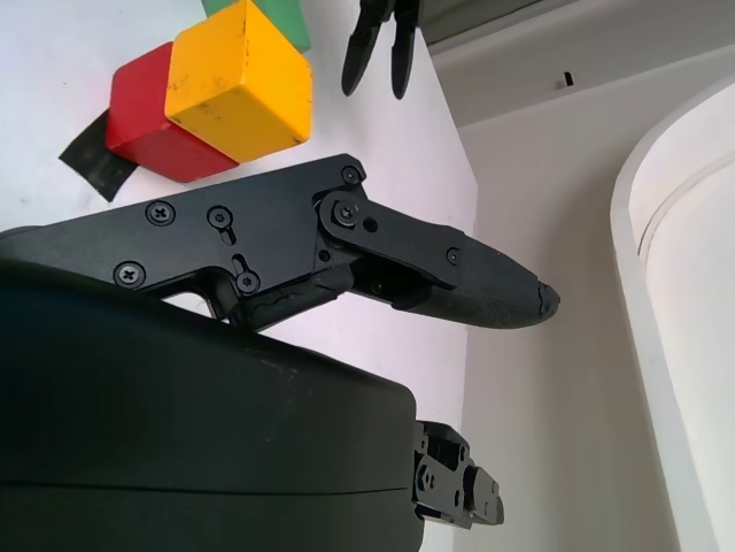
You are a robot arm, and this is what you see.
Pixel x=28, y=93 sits 19.9 cm from the camera.
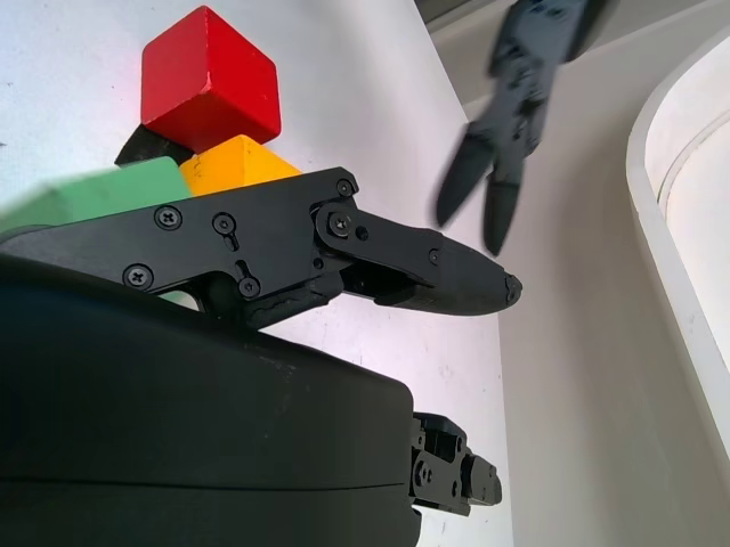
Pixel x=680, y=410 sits 68.3 cm from the camera.
